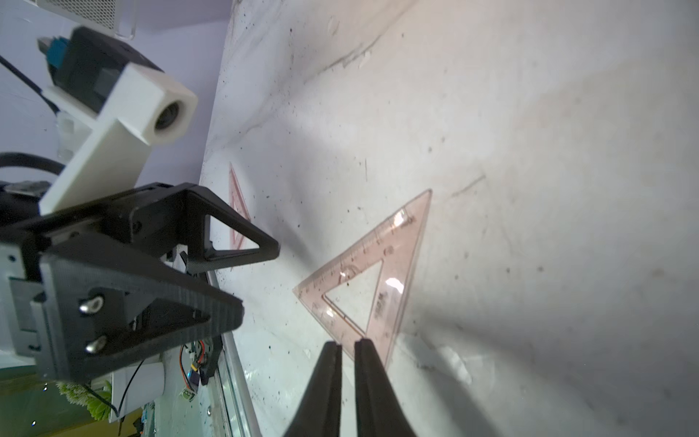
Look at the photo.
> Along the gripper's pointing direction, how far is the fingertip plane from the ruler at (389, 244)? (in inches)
Around 1.4 in.
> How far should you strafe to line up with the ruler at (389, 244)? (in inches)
Right by 0.8 in.
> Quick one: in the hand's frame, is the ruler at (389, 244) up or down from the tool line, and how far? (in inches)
Up by 0.9 in.
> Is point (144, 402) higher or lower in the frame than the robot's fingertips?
Lower.
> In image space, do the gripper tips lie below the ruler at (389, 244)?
Yes.
